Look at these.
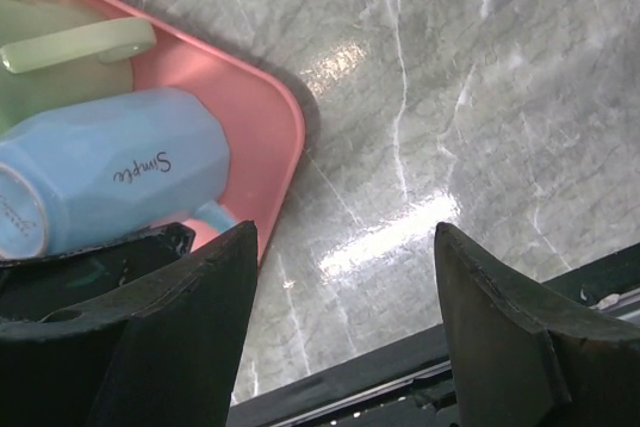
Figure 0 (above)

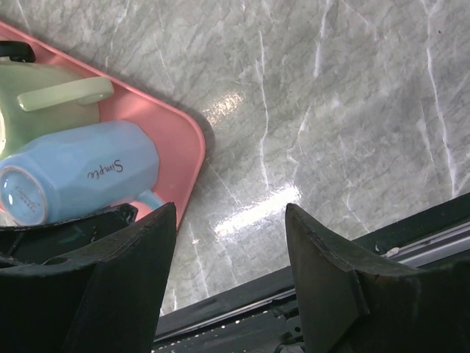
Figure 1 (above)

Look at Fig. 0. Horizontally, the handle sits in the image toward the left.
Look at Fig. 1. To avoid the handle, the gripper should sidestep right.
